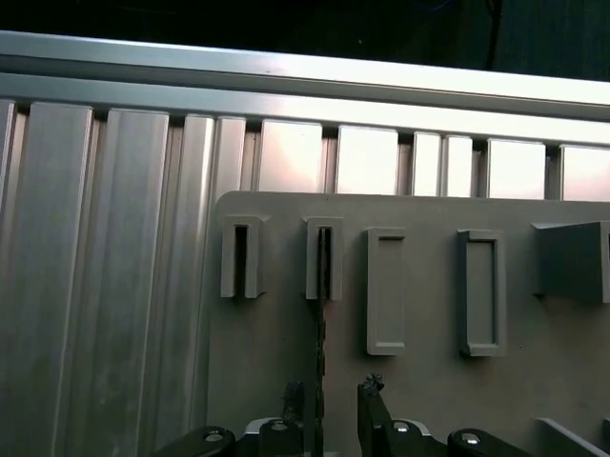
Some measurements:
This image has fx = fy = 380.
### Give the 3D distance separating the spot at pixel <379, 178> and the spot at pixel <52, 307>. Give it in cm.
~17.5 centimetres

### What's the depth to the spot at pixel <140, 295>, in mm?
~186 millimetres

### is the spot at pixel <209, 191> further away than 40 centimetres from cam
no

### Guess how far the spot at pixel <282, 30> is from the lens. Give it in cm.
~100.3 centimetres

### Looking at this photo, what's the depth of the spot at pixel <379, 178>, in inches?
~7.6 inches

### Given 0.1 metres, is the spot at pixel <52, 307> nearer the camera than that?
no

